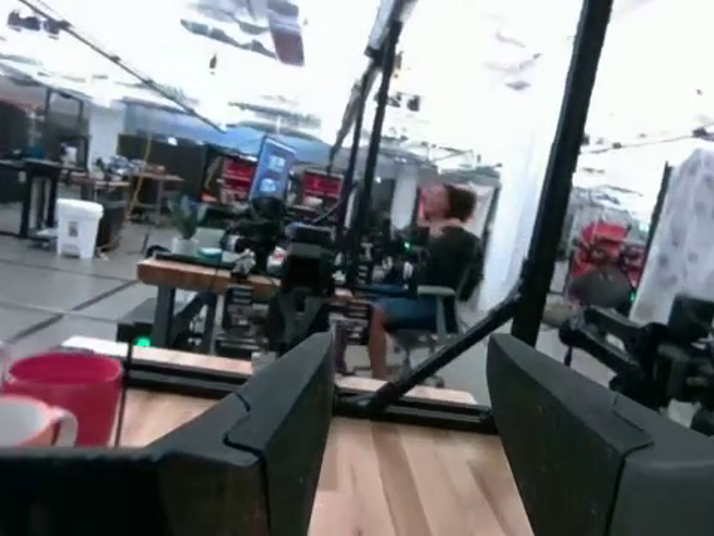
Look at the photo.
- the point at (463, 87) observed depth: 5.0 metres
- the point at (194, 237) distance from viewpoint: 2.1 metres
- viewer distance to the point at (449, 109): 5.1 metres
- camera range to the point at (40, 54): 5.2 metres
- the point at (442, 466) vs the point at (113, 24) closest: the point at (442, 466)
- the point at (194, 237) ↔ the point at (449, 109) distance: 3.8 metres
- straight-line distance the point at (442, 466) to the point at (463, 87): 5.0 metres
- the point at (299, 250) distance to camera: 0.6 metres
